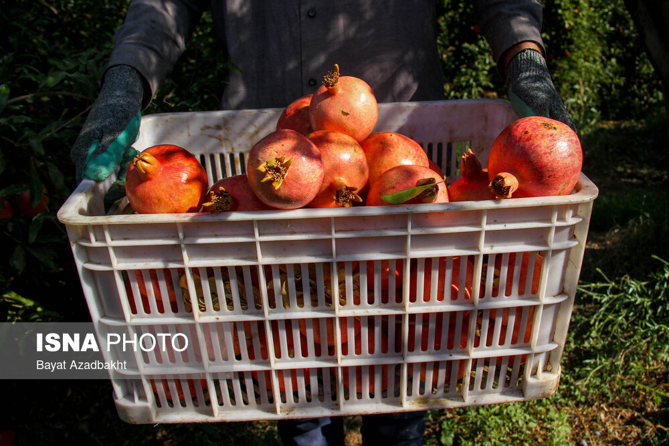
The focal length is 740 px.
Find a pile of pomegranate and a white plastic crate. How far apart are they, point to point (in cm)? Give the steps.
Pile of pomegranate: at (363, 175), depth ≈ 76.8 cm
White plastic crate: at (299, 284), depth ≈ 73.0 cm
Gap in the image plane ≈ 12.8 cm
Depth gap = 76.8 - 73.0 = 3.8 cm
Distance = √(gap in the image plane² + depth gap²) = √(12.8² + 3.8²) = 13.4 cm
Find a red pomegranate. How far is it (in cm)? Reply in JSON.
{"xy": [534, 159], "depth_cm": 69.8}
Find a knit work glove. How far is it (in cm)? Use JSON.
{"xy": [110, 126], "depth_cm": 84.0}
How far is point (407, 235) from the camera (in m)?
0.67
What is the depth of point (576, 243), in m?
0.68
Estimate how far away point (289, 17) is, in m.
1.06
